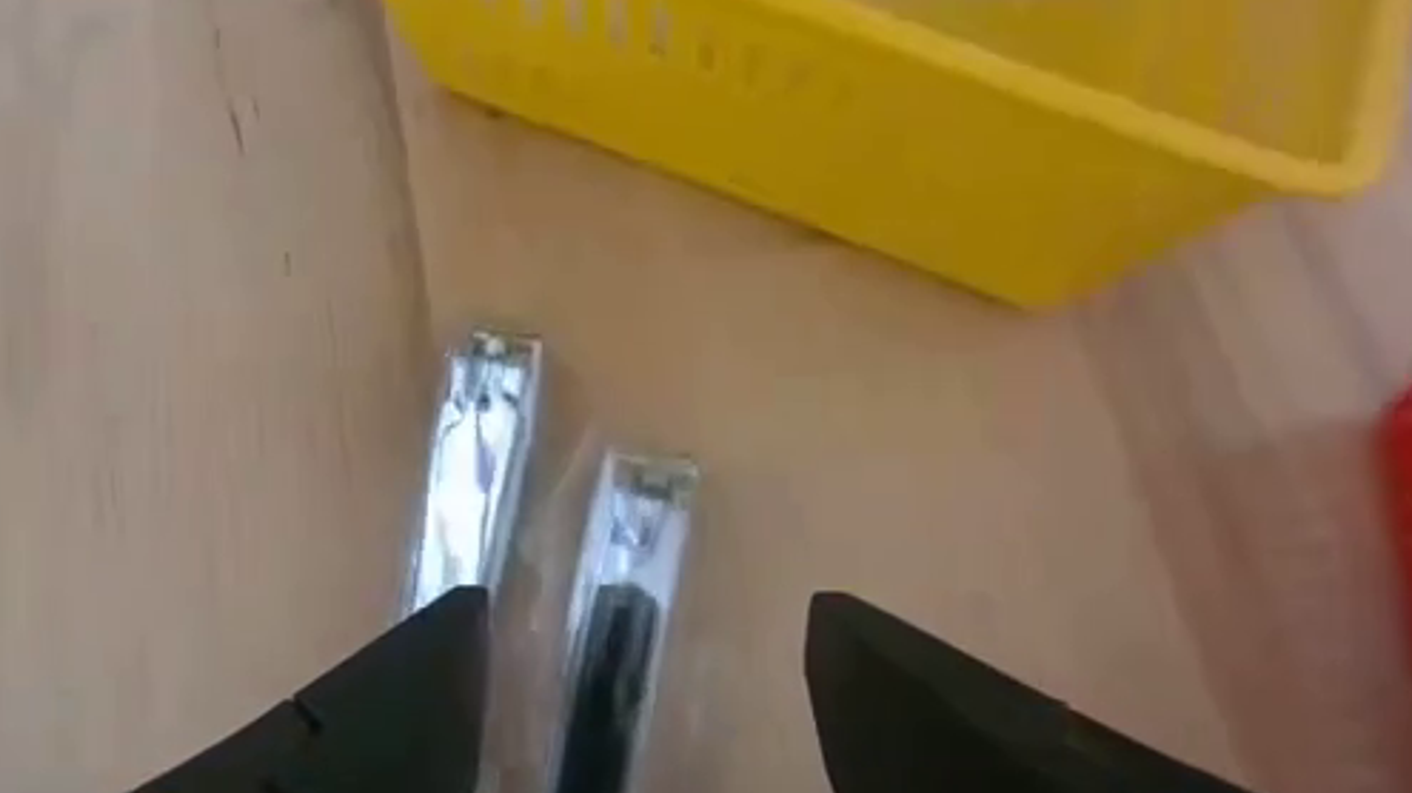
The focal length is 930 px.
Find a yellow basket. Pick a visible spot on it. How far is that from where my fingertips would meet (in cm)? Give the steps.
Where the fingertips would meet: at (672, 621), depth ≈ 10.9 cm
Yellow basket: at (1016, 132), depth ≈ 12.1 cm
Forward = object depth - fingertip depth = 12.1 - 10.9 = 1.2 cm
Right of the fingertips ≈ 4.7 cm
Down from the fingertips ≈ -6.2 cm
Total distance = sqrt(forward^2 + right^2 + down^2) = sqrt(1.2^2 + 4.7^2 + (-6.2)^2) = 7.9 cm
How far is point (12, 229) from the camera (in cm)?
17.0
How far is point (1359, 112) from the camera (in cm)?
11.3
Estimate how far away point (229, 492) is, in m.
0.15
